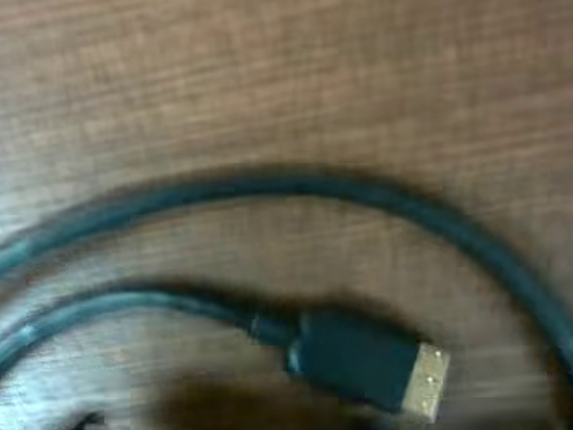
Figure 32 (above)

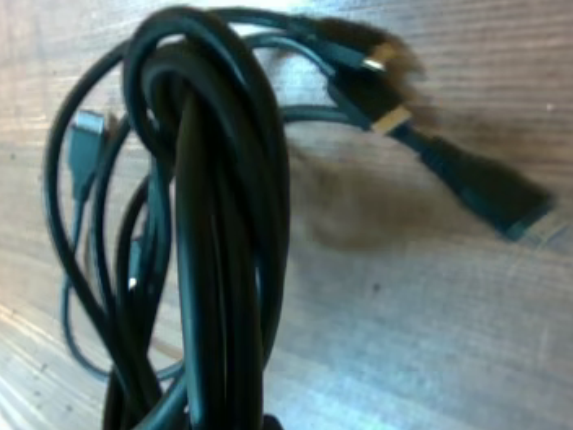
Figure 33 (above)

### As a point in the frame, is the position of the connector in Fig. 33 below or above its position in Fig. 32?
above

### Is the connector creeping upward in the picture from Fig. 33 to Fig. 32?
no

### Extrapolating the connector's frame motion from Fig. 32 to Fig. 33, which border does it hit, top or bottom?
top

